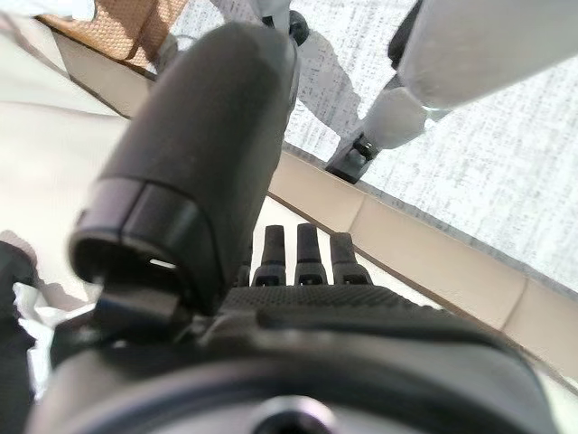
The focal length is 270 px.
### Which of these is closer to the viewer: point 53,312 or point 356,143?
(1) point 53,312
(2) point 356,143
(1) point 53,312

### i need the depth for point 431,217
(1) 1.04 m
(2) 0.60 m
(2) 0.60 m

### Which is at a greater distance from the camera, point 83,162 or point 402,210?
(1) point 402,210
(2) point 83,162
(1) point 402,210

### Give me the range from the camera to point 450,227.
(1) 0.59 m
(2) 2.62 m
(3) 0.97 m
(4) 1.60 m
(1) 0.59 m

